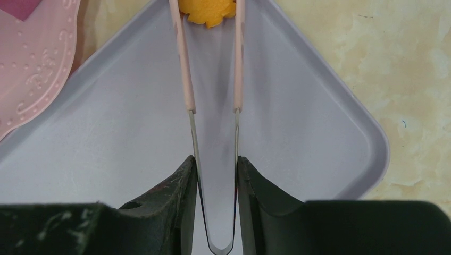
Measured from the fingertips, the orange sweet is 11 cm away.
